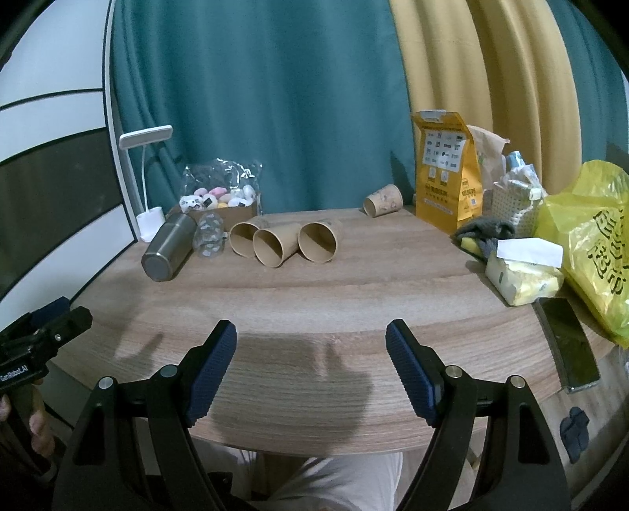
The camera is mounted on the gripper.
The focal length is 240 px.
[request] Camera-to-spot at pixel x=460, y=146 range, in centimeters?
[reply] 37.2 cm.
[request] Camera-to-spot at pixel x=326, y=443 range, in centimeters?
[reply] 16.6 cm.
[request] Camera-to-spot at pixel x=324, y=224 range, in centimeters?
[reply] 41.4 cm.
